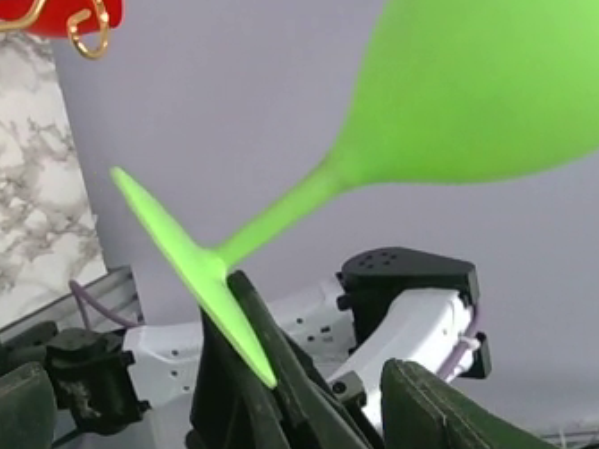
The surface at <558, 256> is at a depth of 81 cm.
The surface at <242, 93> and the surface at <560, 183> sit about 38 cm from each other.
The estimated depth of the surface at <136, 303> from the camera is 93 cm.
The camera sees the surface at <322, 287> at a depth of 61 cm.
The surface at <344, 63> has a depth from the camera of 82 cm.
